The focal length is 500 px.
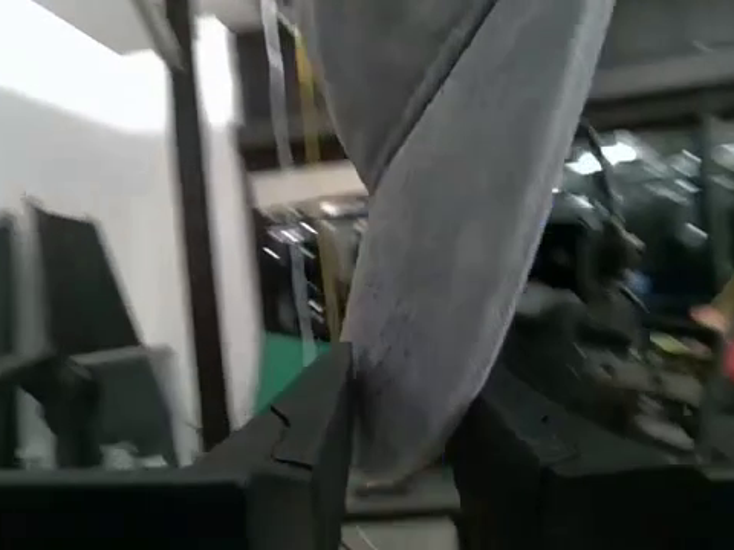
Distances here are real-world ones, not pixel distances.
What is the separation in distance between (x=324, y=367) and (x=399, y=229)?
3.1 centimetres

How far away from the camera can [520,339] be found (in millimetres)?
254

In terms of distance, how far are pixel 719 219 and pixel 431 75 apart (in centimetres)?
384.6

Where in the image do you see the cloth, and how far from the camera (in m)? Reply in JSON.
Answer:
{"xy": [413, 336], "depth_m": 0.097}

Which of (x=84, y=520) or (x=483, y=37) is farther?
(x=483, y=37)

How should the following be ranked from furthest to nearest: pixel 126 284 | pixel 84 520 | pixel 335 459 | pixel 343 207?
pixel 343 207 → pixel 126 284 → pixel 335 459 → pixel 84 520

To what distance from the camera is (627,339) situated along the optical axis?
254mm

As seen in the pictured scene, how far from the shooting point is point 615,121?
3300mm

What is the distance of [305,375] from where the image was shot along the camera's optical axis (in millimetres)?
86

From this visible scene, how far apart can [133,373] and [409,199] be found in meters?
1.972

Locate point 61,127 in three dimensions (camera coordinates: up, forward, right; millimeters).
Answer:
(854, 2798, -1765)

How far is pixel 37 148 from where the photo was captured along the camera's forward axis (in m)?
2.705

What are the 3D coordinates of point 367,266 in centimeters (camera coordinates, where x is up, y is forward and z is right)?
(0.2, 10.7, 0.0)

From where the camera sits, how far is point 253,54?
4.037 meters

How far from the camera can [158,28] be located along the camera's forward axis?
1.880ft

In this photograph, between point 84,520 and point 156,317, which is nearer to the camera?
point 84,520

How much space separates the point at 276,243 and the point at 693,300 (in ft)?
10.082

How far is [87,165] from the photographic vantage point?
2928 mm
